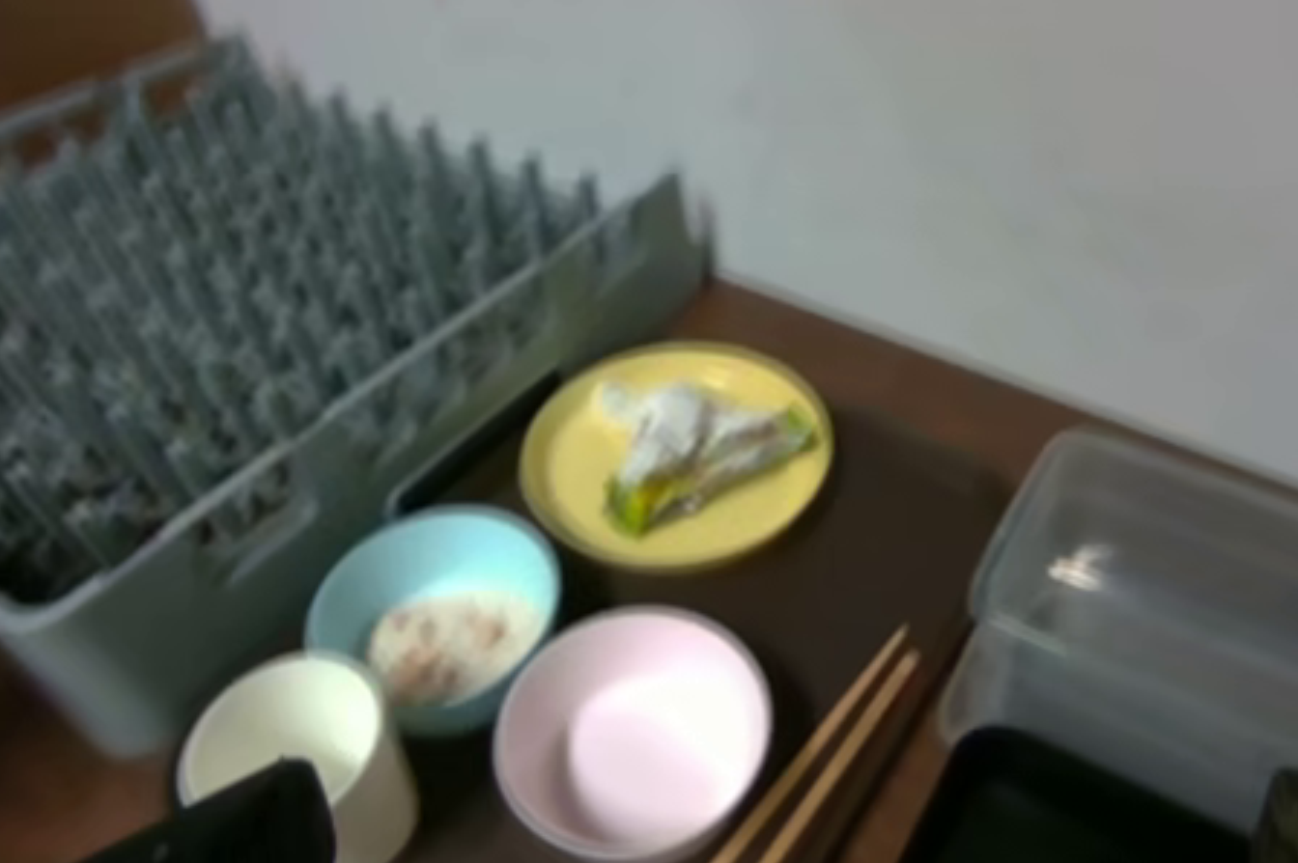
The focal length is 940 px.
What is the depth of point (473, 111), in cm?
76.8
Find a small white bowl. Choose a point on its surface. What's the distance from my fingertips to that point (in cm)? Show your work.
Where the fingertips would meet: pixel (777, 850), depth ~ 9.5 cm
Small white bowl: pixel (630, 742), depth ~ 45.4 cm
Ahead = object depth - fingertip depth = 45.4 - 9.5 = 35.9 cm
Right of the fingertips ~ -7.2 cm
Down from the fingertips ~ 8.0 cm
Straight-line distance = sqrt(ahead**2 + right**2 + down**2) = sqrt(35.9**2 + (-7.2)**2 + 8.0**2) = 37.5 cm
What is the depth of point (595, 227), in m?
0.60
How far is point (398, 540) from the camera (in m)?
0.49
